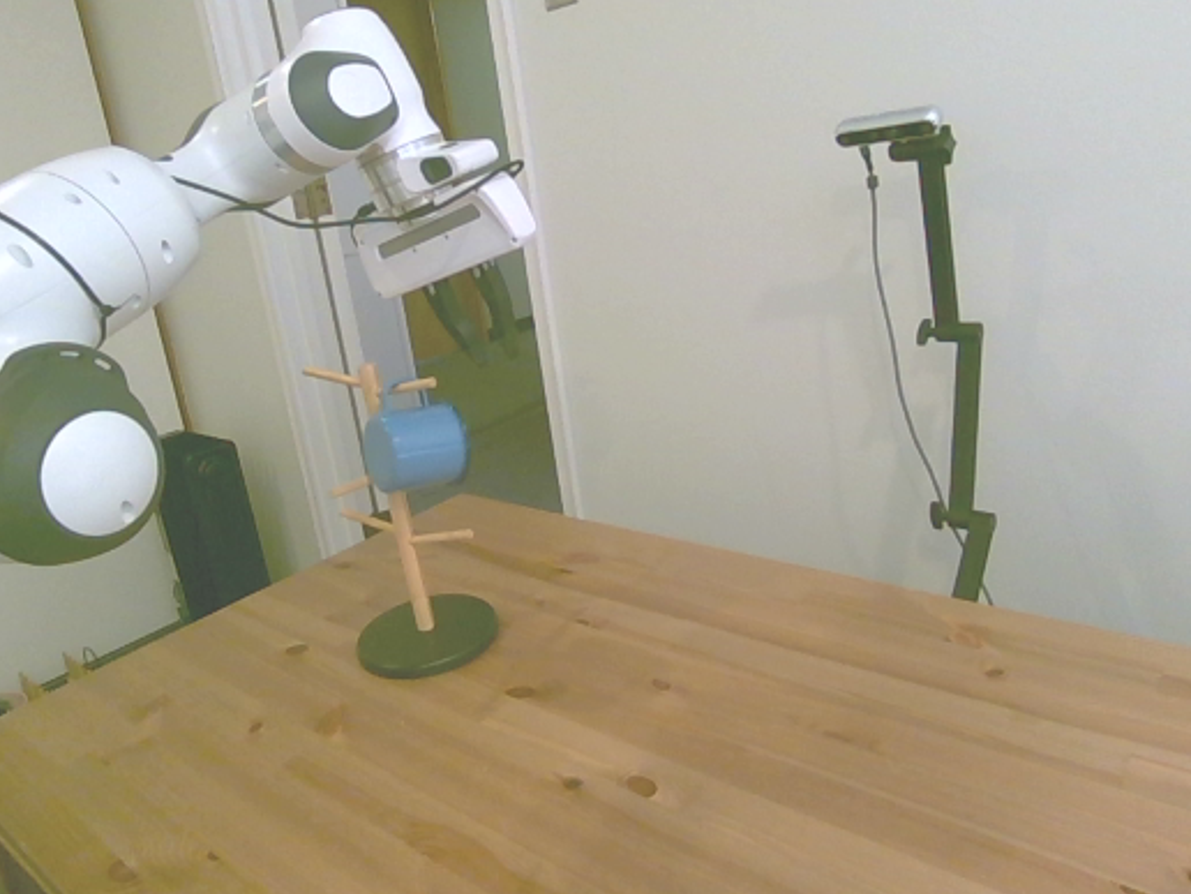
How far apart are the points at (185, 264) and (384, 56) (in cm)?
30.4
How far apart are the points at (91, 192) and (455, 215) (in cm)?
34.5
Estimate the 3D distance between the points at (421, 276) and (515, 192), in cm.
13.7
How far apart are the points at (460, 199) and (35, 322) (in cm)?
39.5
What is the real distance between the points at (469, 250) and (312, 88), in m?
0.199
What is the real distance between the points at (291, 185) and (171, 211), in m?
0.221
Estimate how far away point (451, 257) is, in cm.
87.3
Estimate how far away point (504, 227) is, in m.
0.829
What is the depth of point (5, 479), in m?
0.461
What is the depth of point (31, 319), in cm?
52.3
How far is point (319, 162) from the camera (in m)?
0.774
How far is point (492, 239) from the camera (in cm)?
84.1
